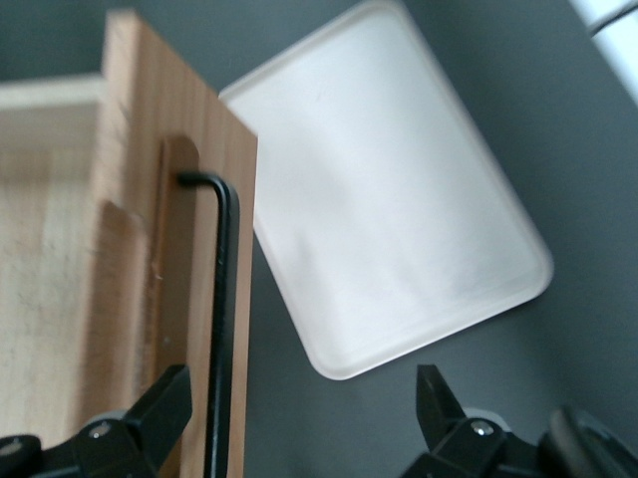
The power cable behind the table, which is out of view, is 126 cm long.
Q1. Camera distance of pixel (529, 84)? Give it in cm.
A1. about 41.0 cm

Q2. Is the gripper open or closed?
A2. It's open.

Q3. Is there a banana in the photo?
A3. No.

Q4. When you look at this photo, can you tell me which of the two, the black handle at (222, 329) or pixel (491, 191), is positioned farther away from the camera that took it?
A4. pixel (491, 191)

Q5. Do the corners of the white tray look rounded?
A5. Yes, they do.

Q6. Depth reading at pixel (7, 307)? Give it in cm.
A6. about 24.6 cm

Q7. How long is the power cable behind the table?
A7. The power cable behind the table is 126 cm long.

Q8. how far is pixel (389, 238) from pixel (529, 84) in real life
Give it in cm.
A8. about 22.4 cm

